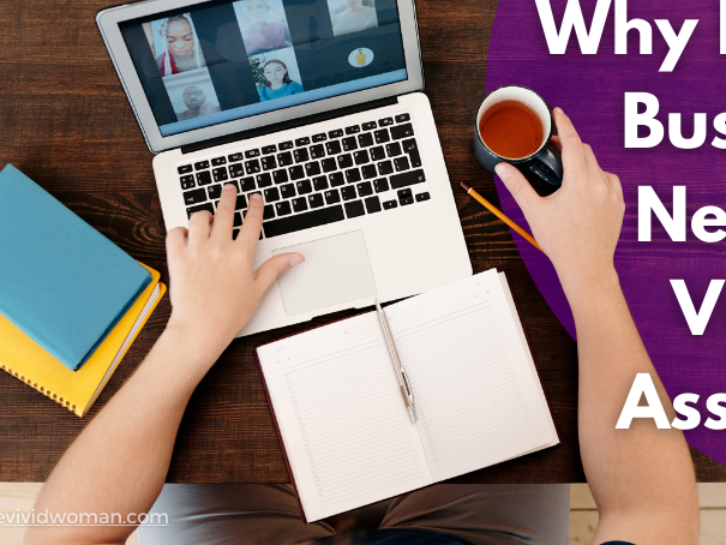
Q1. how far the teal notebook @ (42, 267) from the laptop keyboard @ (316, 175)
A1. About 29.7 centimeters apart.

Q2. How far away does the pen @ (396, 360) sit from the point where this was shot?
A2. That's 80.9 centimeters.

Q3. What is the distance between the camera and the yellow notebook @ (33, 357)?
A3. About 81.7 centimeters.

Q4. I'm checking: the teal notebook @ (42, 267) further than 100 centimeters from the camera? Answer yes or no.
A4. No

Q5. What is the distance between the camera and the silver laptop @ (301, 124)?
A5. 85.1 centimeters from the camera.

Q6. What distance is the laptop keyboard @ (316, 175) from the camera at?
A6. The camera is 83.8 centimeters from the laptop keyboard @ (316, 175).

